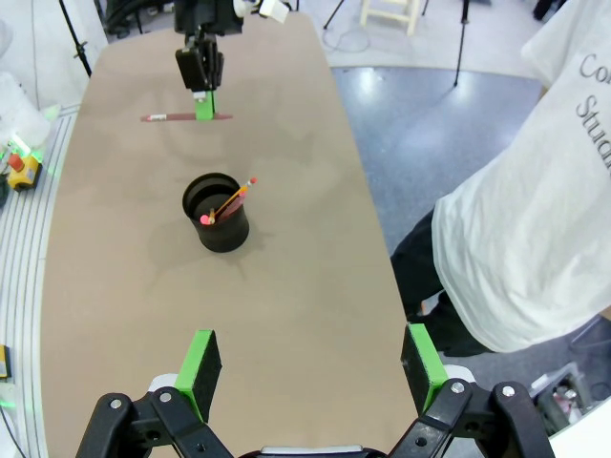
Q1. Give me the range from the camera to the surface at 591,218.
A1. Estimated at 0.310 metres.

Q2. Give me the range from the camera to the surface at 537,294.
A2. Estimated at 0.424 metres.

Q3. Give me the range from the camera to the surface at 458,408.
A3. Estimated at 0.081 metres.

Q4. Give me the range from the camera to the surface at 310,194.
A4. Estimated at 0.578 metres.

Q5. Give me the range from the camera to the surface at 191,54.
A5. Estimated at 0.355 metres.

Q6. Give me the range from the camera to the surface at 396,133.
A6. Estimated at 1.877 metres.

